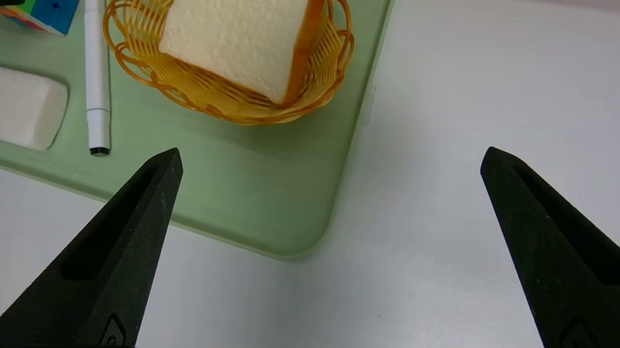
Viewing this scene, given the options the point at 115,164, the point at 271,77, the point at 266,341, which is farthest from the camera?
the point at 115,164

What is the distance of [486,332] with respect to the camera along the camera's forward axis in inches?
10.14

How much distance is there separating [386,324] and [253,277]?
100 mm

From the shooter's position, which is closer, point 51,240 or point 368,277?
point 368,277

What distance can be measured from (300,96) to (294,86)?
0.02 m

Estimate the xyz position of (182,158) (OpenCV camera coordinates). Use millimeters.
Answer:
(-101, -12, 308)

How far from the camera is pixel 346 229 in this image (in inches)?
11.10

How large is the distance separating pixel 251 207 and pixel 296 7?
0.466 ft

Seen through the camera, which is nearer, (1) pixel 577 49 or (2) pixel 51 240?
(1) pixel 577 49

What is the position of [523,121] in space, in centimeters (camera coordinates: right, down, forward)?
(14.6, -3.6, 27.2)

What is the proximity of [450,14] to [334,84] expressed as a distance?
4.50 inches

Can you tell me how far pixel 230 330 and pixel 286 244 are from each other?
0.250 ft

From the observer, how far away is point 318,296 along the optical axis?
279 millimetres

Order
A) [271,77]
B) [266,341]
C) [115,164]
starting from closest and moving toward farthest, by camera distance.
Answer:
[271,77] → [266,341] → [115,164]

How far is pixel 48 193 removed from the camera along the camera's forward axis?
328 mm

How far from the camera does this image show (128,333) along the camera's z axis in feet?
0.27

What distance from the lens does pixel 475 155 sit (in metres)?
0.27

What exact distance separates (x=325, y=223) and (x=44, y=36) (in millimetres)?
307

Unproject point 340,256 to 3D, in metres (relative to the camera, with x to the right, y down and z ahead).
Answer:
(0.022, 0.059, 0.280)

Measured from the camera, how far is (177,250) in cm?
30.1

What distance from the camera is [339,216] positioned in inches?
11.17

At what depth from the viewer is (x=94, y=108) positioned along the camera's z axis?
0.31m
